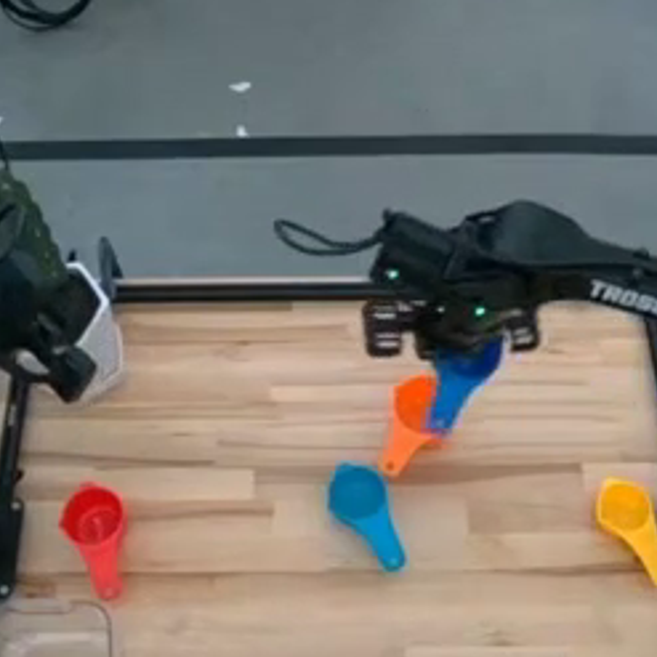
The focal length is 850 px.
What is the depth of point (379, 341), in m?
0.83
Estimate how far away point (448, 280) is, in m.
0.72
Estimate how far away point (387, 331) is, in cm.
83.8
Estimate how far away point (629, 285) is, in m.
0.67
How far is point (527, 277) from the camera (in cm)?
68.8
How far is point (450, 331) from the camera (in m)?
0.80
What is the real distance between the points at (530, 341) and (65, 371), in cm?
45.6
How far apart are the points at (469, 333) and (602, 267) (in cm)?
15.8
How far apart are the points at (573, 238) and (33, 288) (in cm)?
45.1
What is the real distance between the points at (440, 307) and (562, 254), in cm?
15.7
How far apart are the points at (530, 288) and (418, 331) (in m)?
0.18
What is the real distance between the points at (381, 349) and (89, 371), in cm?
27.9
